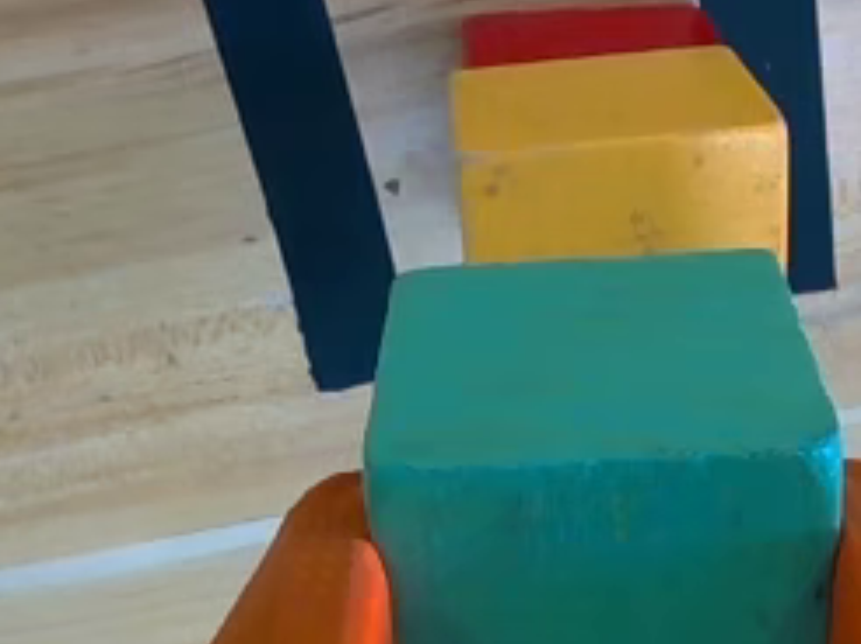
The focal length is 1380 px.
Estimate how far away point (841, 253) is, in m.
0.26
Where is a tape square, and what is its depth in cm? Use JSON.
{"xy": [246, 43], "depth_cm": 23.4}
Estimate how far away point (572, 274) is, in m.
0.15
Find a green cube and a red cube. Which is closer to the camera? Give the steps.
Green cube: pixel (600, 516), depth ≈ 12.5 cm
Red cube: pixel (586, 29), depth ≈ 22.7 cm
Comparison: 12.5 < 22.7
Closer to the camera: green cube
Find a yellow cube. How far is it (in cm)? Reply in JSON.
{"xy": [617, 155], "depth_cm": 16.5}
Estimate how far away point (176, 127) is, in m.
0.24
